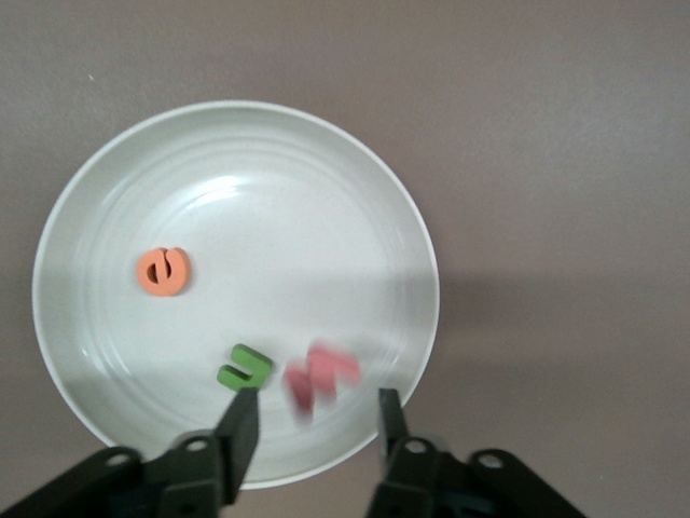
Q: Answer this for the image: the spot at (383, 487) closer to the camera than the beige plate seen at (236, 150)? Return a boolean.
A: True
